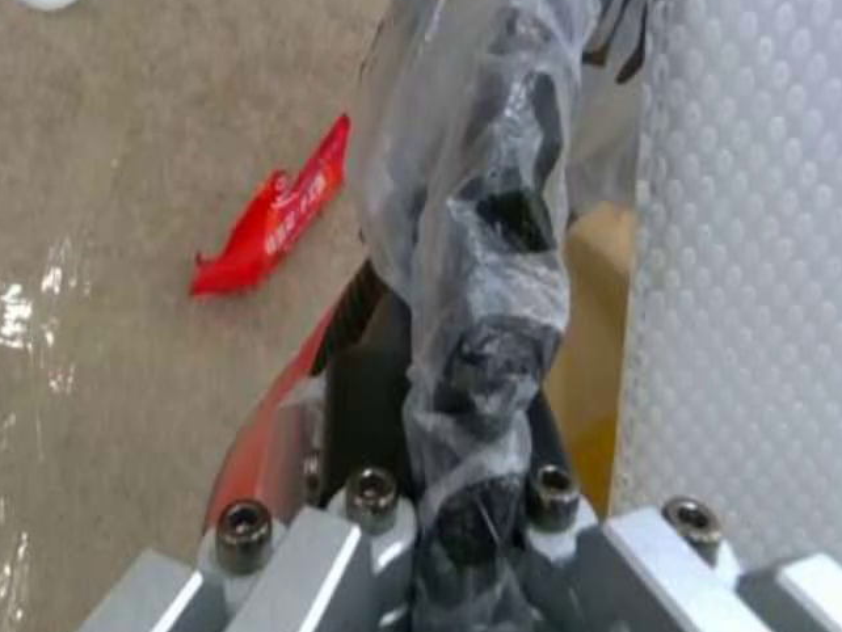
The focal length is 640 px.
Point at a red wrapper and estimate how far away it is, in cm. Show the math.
Location: (285, 203)
Opposite edges: (256, 193), (301, 234)
Size in the image = √((301 − 256)² + (234 − 193)²) = 61 px
Physical size ≈ 5.3 cm
Distance from the camera = focal length × physical size / size in the image = 640 × 5.3 / 61 = 55.6 cm
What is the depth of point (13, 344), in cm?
51.4
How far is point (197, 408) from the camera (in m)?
0.54
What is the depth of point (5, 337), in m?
0.51
